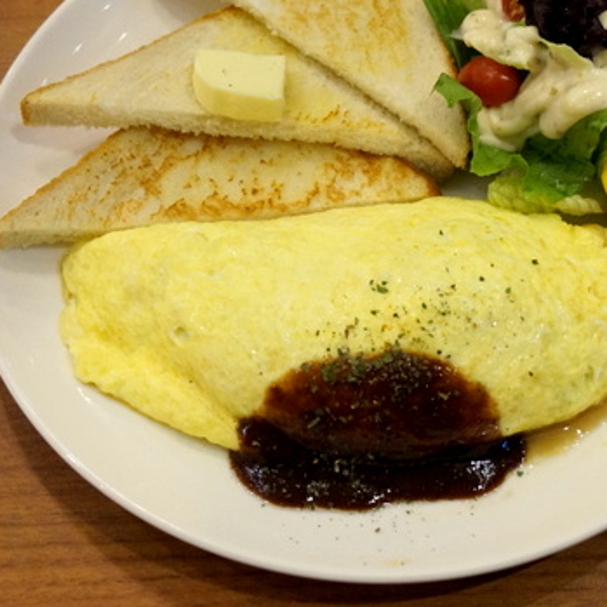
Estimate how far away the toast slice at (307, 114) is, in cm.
45.2
